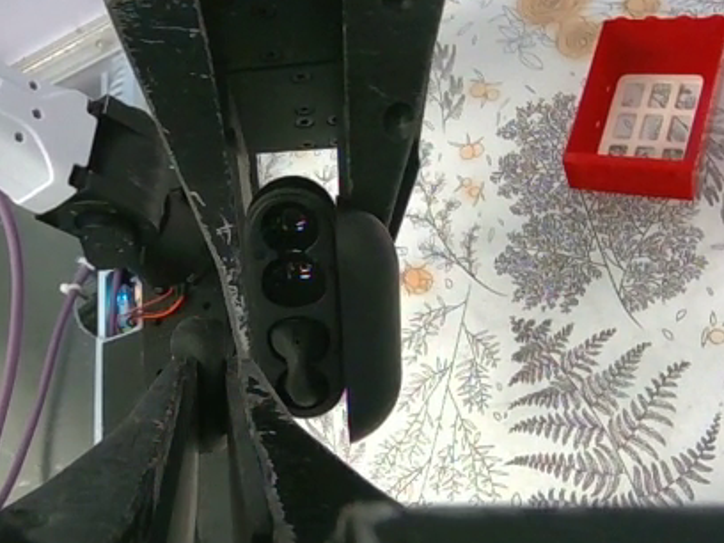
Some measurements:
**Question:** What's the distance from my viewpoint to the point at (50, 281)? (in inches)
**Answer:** 24.0

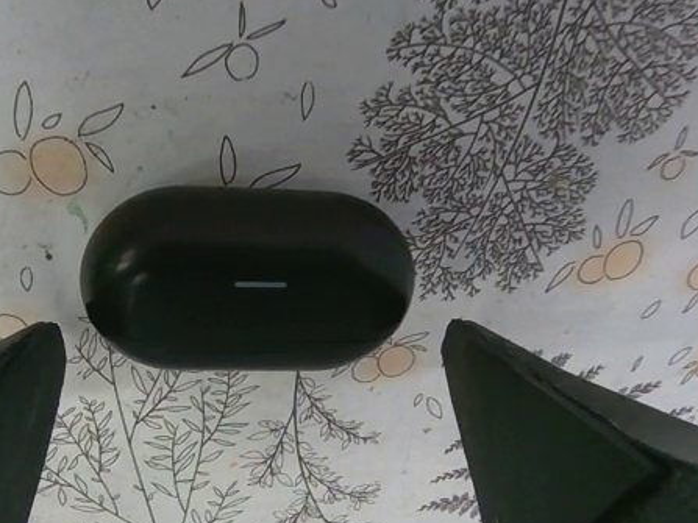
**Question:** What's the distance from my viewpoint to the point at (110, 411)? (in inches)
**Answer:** 6.5

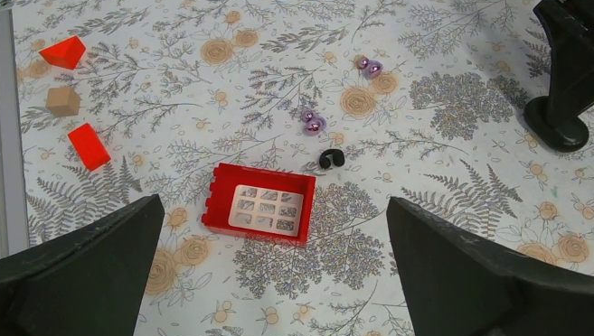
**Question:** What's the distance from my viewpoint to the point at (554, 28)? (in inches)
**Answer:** 14.5

